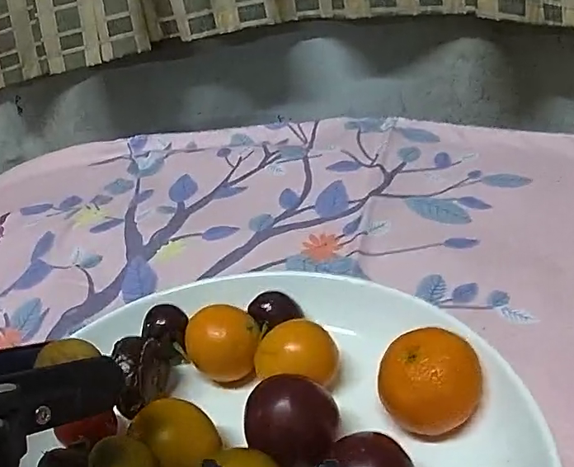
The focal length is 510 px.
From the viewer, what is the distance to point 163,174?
485 mm

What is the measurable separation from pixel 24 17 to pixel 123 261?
87.7 centimetres

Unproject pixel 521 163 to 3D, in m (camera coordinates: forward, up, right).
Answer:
(0.419, 0.070, 0.207)

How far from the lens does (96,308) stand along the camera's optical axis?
1.052 ft

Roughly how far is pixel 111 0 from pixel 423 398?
78.6 cm

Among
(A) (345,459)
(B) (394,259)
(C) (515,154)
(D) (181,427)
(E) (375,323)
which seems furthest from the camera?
(C) (515,154)

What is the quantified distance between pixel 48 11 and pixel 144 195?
0.609m

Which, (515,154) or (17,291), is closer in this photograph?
(17,291)

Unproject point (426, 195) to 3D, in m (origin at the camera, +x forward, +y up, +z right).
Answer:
(0.385, 0.032, 0.107)

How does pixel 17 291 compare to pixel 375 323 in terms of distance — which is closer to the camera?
pixel 375 323

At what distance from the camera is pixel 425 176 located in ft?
1.347

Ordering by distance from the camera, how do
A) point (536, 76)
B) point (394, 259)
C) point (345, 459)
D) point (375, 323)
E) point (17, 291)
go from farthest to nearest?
point (536, 76)
point (17, 291)
point (394, 259)
point (375, 323)
point (345, 459)

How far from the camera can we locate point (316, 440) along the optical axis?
7.12 inches

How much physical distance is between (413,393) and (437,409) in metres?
0.012

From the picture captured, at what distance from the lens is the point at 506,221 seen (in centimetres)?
34.8

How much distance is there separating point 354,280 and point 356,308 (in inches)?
0.59

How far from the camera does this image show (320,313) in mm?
261

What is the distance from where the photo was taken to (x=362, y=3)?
2.484ft

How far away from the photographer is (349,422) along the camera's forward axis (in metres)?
0.215

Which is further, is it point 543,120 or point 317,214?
point 543,120

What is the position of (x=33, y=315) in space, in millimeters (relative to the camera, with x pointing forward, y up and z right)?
(328, -52, -181)

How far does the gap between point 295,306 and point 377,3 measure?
0.666 meters

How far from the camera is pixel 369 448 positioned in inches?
6.38
